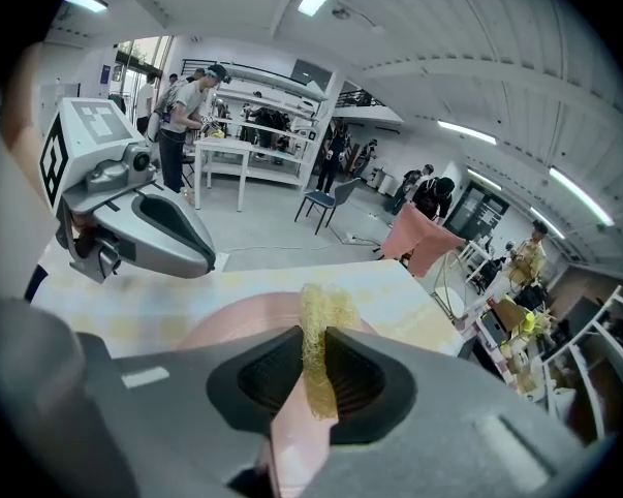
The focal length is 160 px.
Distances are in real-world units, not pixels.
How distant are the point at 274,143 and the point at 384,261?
376.6cm

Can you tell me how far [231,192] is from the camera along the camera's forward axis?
2.146m

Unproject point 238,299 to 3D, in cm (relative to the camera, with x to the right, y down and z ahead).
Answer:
(-10.1, 6.8, 19.8)

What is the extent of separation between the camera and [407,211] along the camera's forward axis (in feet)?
4.042

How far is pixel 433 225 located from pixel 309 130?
258.7cm

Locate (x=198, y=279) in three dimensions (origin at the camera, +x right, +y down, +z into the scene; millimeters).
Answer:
(-163, 44, 197)

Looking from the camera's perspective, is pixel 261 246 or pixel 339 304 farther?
pixel 261 246

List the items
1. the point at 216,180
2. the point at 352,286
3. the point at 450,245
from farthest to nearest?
the point at 216,180 → the point at 450,245 → the point at 352,286

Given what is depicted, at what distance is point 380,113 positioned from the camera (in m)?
3.670

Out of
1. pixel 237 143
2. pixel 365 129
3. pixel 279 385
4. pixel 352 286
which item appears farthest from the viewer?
pixel 365 129

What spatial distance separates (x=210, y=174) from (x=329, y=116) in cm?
231.7

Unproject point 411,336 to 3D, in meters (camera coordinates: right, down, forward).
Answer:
(0.179, 0.158, 0.229)

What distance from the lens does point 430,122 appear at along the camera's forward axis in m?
2.677

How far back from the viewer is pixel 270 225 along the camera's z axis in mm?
1823

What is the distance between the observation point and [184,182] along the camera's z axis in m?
1.928

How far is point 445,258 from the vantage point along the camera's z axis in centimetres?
91.3

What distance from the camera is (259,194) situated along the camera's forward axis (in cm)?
237.6

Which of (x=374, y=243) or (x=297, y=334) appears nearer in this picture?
(x=297, y=334)

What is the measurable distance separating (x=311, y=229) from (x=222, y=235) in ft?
3.524

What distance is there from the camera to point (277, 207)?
7.323 ft

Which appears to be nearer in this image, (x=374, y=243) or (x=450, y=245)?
(x=450, y=245)

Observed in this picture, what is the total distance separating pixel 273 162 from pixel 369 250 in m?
3.103

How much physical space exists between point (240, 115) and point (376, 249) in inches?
227.82
